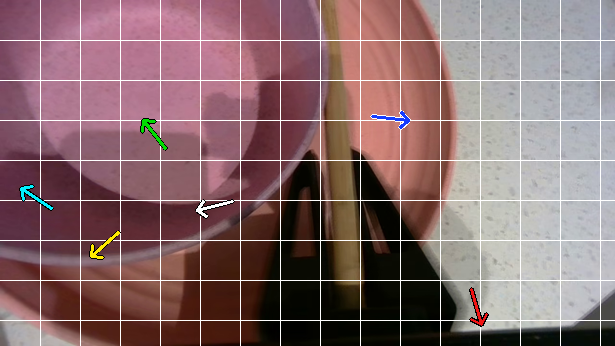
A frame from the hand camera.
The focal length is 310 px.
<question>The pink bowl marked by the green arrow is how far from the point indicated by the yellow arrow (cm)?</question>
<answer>approx. 7.6 centimetres</answer>
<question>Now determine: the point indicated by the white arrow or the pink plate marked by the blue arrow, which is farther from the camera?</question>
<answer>the pink plate marked by the blue arrow</answer>
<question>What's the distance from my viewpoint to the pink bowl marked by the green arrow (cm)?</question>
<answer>approx. 13.4 centimetres</answer>
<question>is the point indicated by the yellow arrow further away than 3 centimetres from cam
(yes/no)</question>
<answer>yes</answer>
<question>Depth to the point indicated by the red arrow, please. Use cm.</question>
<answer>approx. 16.2 centimetres</answer>
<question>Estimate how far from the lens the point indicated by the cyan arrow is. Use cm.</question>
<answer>approx. 10.4 centimetres</answer>
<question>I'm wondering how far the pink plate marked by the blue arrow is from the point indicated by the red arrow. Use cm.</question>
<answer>approx. 11.4 centimetres</answer>
